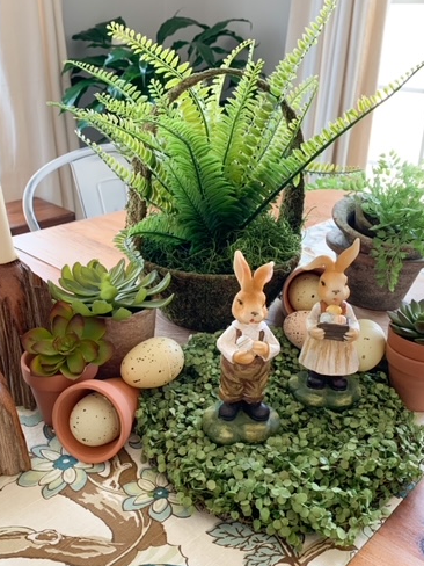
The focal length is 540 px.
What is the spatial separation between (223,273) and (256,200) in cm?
12

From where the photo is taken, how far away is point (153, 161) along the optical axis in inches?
29.3

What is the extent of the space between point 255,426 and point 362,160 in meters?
2.05

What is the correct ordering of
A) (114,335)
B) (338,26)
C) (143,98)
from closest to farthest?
1. (114,335)
2. (143,98)
3. (338,26)

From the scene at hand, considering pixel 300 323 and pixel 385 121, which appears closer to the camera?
pixel 300 323

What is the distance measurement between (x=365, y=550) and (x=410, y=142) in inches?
93.4

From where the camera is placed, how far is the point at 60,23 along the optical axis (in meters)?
2.37

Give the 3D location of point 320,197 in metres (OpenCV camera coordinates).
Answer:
(0.32, -0.26, 1.62)

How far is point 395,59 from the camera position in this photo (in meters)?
2.48

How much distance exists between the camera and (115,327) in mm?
674

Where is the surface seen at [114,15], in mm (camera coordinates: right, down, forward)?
(-498, -1357, 2736)

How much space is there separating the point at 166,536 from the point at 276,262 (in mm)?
425

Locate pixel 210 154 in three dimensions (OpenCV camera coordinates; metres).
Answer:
(0.00, -0.17, 0.73)

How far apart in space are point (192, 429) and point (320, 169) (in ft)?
1.38

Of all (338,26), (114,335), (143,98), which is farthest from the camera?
(338,26)

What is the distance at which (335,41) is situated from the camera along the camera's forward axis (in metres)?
2.31

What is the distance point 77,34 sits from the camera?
257cm

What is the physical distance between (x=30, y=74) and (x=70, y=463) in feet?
6.95

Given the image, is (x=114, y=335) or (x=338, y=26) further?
(x=338, y=26)

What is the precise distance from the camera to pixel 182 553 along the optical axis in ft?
1.73

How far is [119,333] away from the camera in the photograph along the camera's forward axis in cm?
68

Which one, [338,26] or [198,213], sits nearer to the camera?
[198,213]

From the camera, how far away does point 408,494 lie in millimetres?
602
